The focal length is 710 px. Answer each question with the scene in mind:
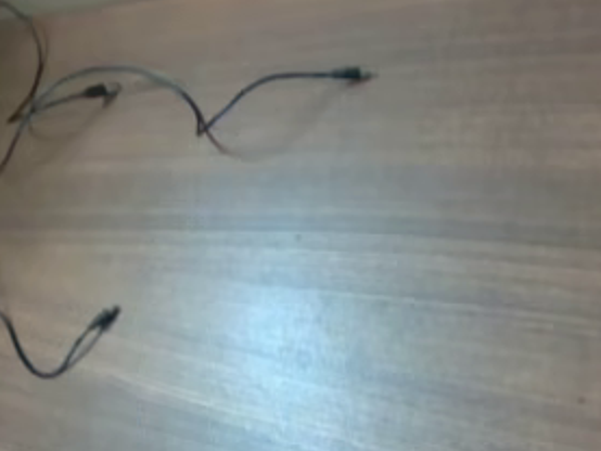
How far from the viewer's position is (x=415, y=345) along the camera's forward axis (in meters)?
0.436

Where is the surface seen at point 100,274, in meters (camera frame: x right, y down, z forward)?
(-0.171, 0.042, 0.594)

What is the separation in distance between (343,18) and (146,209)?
227mm

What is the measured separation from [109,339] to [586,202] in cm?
36.5

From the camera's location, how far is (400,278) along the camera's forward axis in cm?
46.0

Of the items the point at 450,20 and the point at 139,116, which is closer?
the point at 450,20

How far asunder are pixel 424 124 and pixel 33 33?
1.712ft

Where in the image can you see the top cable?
(202, 126)

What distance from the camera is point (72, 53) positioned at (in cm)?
75.5

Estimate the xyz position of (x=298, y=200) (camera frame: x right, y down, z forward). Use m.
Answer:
(-0.002, -0.018, 0.528)

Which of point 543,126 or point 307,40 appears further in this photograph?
point 307,40

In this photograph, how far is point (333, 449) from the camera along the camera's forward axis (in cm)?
43.1

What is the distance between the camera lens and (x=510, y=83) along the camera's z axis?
485 millimetres

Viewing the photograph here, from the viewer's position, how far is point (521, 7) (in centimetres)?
50.7

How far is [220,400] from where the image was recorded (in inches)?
19.10

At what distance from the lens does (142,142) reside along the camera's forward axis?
64.2 centimetres

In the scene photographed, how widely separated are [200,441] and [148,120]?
1.011 ft

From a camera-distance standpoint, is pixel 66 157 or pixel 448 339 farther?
pixel 66 157
